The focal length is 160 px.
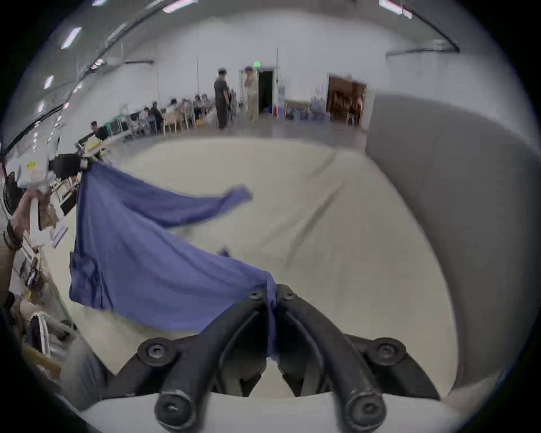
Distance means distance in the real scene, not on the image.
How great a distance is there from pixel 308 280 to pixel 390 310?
0.224 metres

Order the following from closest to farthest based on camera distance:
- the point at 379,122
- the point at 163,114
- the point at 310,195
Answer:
1. the point at 310,195
2. the point at 379,122
3. the point at 163,114

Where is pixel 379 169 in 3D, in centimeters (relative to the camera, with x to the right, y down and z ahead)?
(69.6, -29.6, 83.6)

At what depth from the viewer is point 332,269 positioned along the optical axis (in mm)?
360

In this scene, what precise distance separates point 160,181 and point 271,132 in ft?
11.407

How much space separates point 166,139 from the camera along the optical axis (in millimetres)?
3568

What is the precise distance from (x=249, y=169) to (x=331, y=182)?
38.7cm

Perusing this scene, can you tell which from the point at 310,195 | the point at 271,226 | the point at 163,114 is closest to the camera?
the point at 271,226

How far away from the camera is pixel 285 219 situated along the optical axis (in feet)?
1.606

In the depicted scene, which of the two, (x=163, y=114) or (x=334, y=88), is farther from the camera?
(x=334, y=88)

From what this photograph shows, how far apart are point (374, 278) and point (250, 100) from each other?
4621mm

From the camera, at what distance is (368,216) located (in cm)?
50.7

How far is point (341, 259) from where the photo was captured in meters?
0.382

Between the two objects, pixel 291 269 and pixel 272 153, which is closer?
pixel 291 269

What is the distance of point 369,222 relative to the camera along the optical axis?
0.485 meters

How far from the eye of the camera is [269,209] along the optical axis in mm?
522

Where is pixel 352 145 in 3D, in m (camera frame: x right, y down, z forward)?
(1.969, -1.691, 3.257)

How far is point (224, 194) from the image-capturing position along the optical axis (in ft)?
1.884

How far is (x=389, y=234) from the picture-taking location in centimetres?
43.9

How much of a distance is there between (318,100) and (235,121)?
322.8cm

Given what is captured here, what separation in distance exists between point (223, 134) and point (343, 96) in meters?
5.609

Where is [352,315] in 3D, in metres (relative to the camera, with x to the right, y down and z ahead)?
(0.177, 0.213, 0.272)

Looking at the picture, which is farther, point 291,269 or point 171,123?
point 171,123
